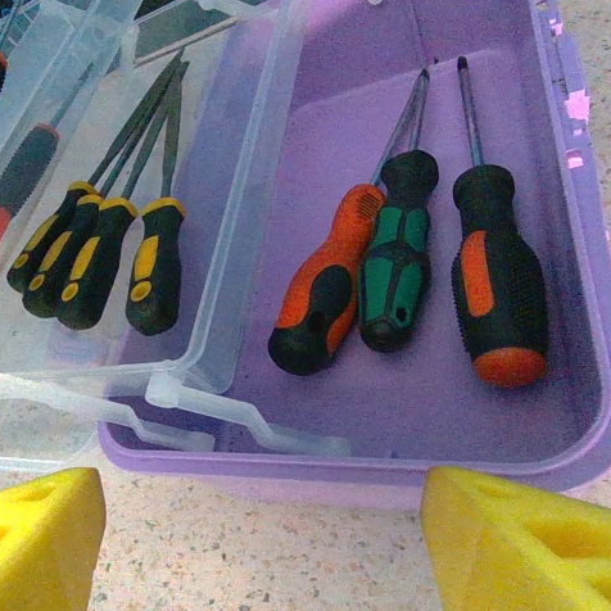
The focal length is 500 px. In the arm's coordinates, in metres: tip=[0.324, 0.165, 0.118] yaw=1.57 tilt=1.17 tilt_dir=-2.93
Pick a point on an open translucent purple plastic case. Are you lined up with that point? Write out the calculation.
Open translucent purple plastic case: pixel (598, 381)
Where the gripper would land if it went straight down: (403, 583)
Gap right in the picture ~ 0.065 m
Gap up in the picture ~ 0.024 m
Picture right, in the arm's axes = (cos(yaw), sin(yaw)) = (cos(1.57), sin(1.57)) = (0.001, 1.000)
Picture up, in the arm's axes = (-sin(yaw), cos(yaw)) = (-1.000, 0.001)
Move = gap right * picture right + gap up * picture up = 0.065 * (0.001, 1.000) + 0.024 * (-1.000, 0.001) = (-0.024, 0.065) m
New position = tip + move = (0.324, 0.165) + (-0.024, 0.065) = (0.300, 0.230) m
Length of the move = sqrt((-0.024)**2 + 0.065**2) = 0.069 m
Lined up (within 0.02 m)? 0.069 >= 0.02, so no
